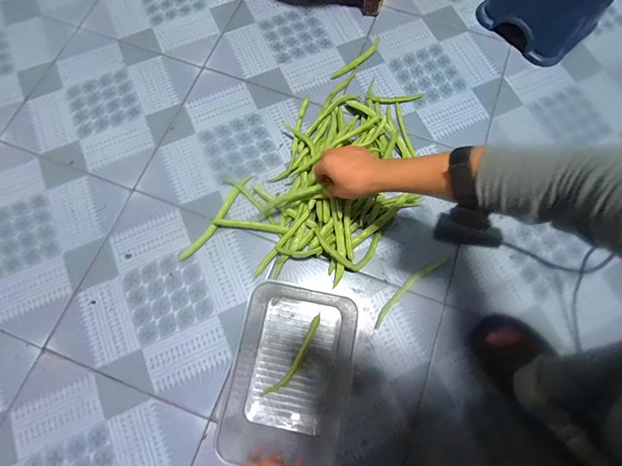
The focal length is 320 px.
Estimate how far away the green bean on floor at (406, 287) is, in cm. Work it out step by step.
Edges: (374, 328), (446, 258)
True size ≈ 17.5 cm
Size in pixels = √((446 - 374)² + (328 - 258)²) = 100 px
Depth = focal length · true size / size in pixels = 320 · 17.5 / 100 = 56.0 cm
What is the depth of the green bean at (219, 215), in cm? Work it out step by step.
Edges: (249, 176), (184, 260)
True size ≈ 19.2 cm
Size in pixels = √((249 - 184)² + (260 - 176)²) = 106 px
Depth = focal length · true size / size in pixels = 320 · 19.2 / 106 = 58.0 cm
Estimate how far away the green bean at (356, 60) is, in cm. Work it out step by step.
Edges: (331, 79), (379, 39)
True size ≈ 13.5 cm
Size in pixels = √((379 - 331)² + (79 - 39)²) = 62 px
Depth = focal length · true size / size in pixels = 320 · 13.5 / 62 = 69.7 cm
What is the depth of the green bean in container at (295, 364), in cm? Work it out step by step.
Edges: (319, 313), (262, 395)
True size ≈ 16.4 cm
Size in pixels = √((319 - 262)² + (395 - 313)²) = 100 px
Depth = focal length · true size / size in pixels = 320 · 16.4 / 100 = 52.5 cm
